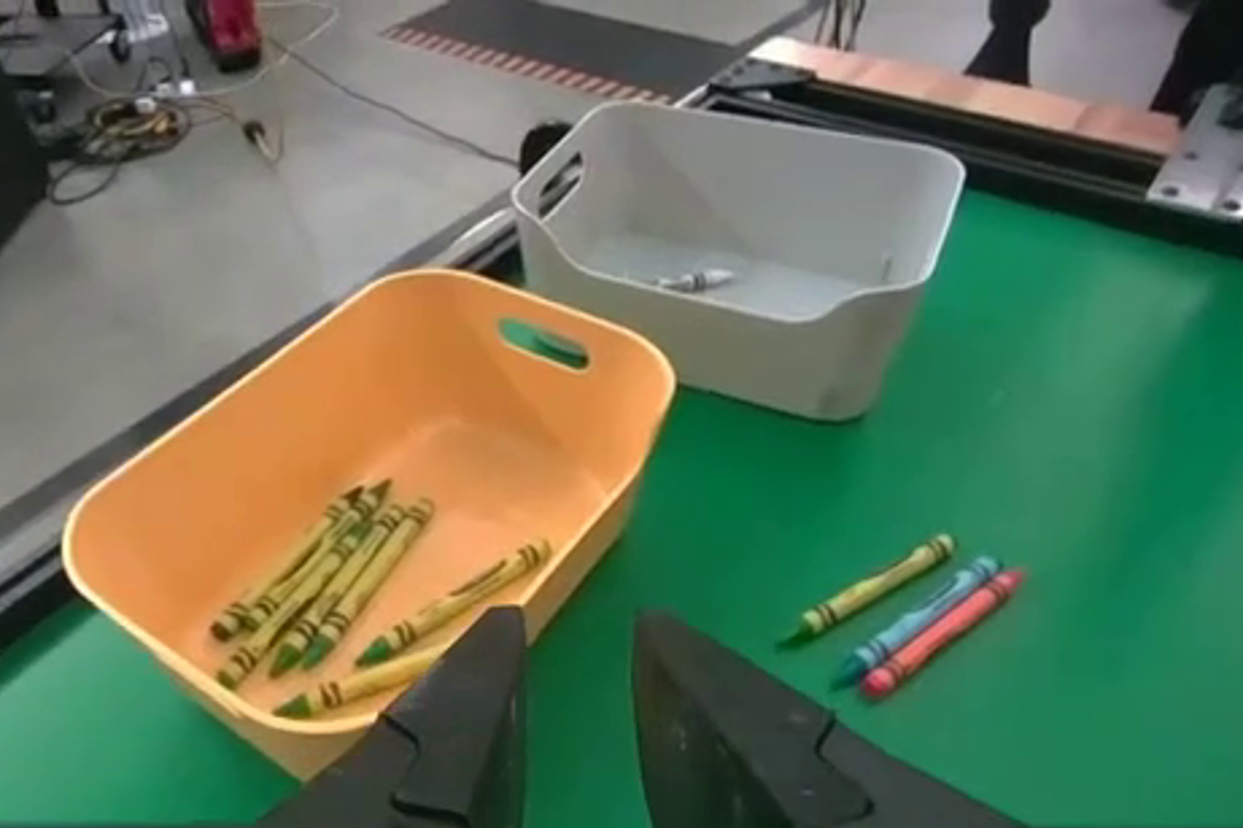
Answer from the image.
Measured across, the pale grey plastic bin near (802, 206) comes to 0.197 m.
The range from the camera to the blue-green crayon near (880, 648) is 0.322 m.
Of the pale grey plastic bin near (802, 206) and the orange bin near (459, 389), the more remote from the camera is the pale grey plastic bin.
